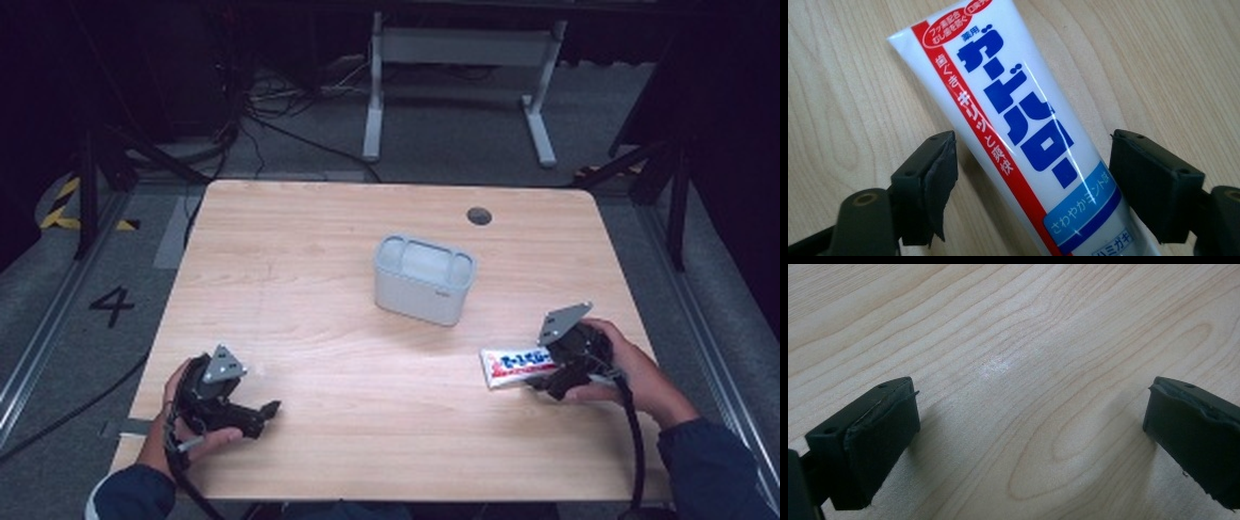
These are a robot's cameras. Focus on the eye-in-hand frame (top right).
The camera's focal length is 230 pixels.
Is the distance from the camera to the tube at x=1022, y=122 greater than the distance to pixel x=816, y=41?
No.

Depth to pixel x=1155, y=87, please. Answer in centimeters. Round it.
About 13 cm.

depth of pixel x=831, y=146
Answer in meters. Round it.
About 0.10 m.

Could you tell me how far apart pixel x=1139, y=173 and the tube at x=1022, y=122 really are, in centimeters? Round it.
About 4 cm.

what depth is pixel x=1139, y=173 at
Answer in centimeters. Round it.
About 7 cm.

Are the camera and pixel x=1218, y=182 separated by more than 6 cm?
Yes.

